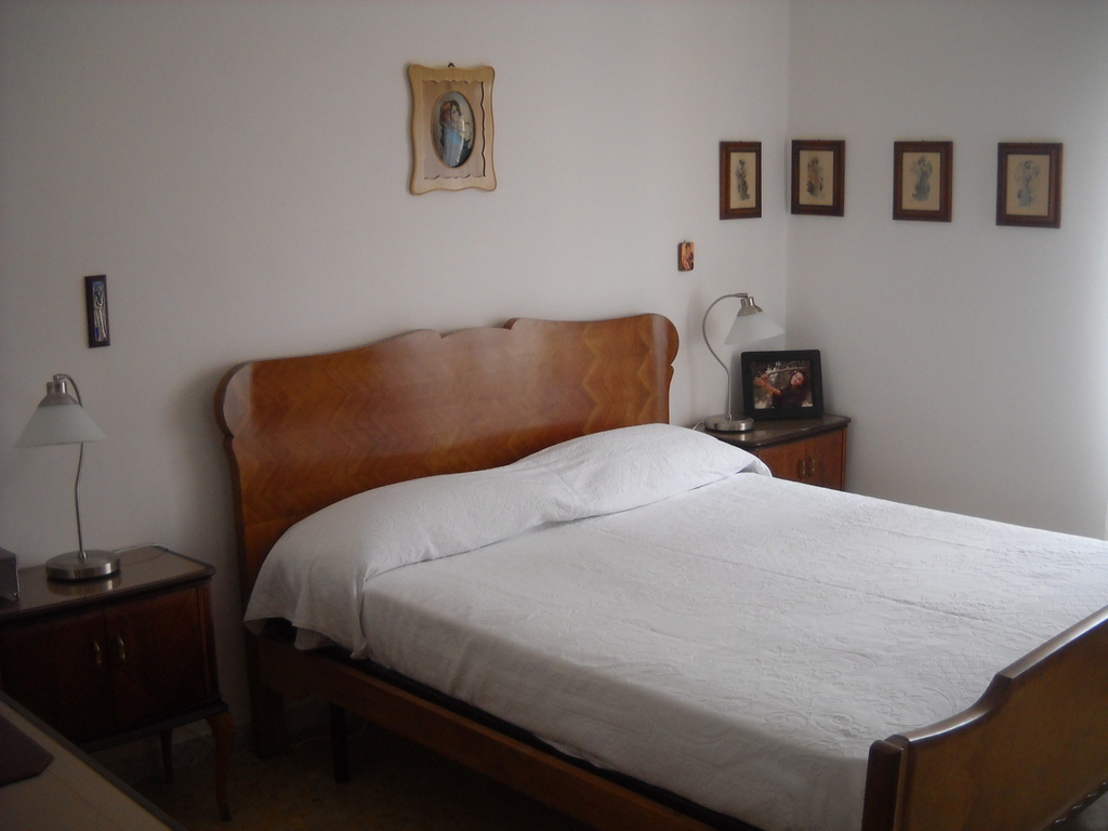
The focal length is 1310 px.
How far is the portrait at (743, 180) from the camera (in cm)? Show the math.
Edge pixels: (740, 140), (740, 219)
Actual size ≈ 27.9 cm
Size in pixels = 219 − 140 = 79 px
Depth = focal length × actual size ÷ size in pixels = 1310 × 27.9 ÷ 79 = 462.6 cm
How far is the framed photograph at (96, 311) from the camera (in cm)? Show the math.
Edge pixels: (95, 275), (99, 347)
Actual size ≈ 17.6 cm
Size in pixels = √((99 − 95)² + (347 − 275)²) = 72 px
Depth = focal length × actual size ÷ size in pixels = 1310 × 17.6 ÷ 72 = 320.2 cm
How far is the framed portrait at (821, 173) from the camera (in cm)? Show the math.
Edge pixels: (818, 140), (818, 215)
Actual size ≈ 27.4 cm
Size in pixels = 215 − 140 = 75 px
Depth = focal length × actual size ÷ size in pixels = 1310 × 27.4 ÷ 75 = 478.6 cm
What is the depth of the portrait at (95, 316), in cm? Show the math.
Edge pixels: (95, 275), (99, 347)
Actual size ≈ 17.6 cm
Size in pixels = √((99 − 95)² + (347 − 275)²) = 72 px
Depth = focal length × actual size ÷ size in pixels = 1310 × 17.6 ÷ 72 = 320.2 cm
